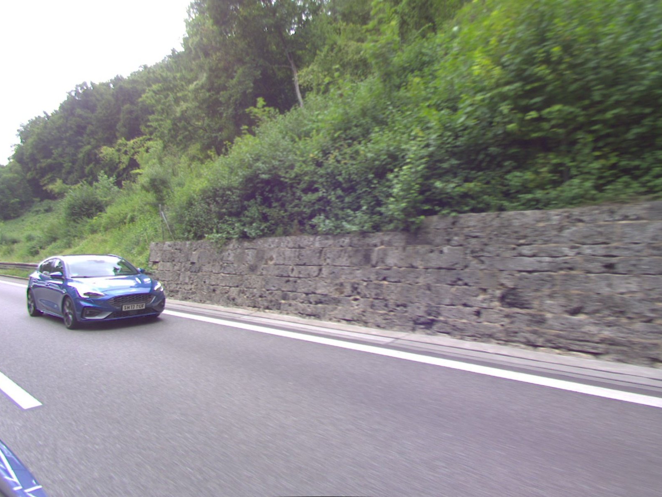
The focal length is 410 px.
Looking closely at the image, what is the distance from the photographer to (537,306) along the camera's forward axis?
5866 millimetres

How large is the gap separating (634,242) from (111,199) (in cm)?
3470

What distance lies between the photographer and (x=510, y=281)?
6147mm

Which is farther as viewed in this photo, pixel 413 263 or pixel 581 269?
pixel 413 263

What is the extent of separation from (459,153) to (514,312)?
2939mm

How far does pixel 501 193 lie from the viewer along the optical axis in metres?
6.82

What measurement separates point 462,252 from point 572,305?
174cm

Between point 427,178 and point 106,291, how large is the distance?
298 inches

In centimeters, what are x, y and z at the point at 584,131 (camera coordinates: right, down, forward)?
(352, -158, 576)

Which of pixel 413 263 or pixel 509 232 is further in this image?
pixel 413 263

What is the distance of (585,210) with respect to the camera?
5736 mm

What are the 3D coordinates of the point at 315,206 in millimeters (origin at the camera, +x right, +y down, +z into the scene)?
(-338, -919, 9196)

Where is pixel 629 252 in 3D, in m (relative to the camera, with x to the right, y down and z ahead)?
(3.81, 0.05, 5.31)

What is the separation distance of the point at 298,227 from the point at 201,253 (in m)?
3.74

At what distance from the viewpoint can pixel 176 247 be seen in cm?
1279

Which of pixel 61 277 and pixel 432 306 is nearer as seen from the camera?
pixel 432 306

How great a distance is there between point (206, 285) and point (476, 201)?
7.42 meters

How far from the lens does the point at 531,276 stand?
5.94m

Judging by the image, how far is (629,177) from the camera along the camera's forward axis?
5.80 m

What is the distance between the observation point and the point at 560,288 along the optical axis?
18.6 ft

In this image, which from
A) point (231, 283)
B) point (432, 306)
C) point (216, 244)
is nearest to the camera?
point (432, 306)

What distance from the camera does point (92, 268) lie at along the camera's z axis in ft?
30.4

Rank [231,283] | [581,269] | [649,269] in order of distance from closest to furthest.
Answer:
1. [649,269]
2. [581,269]
3. [231,283]
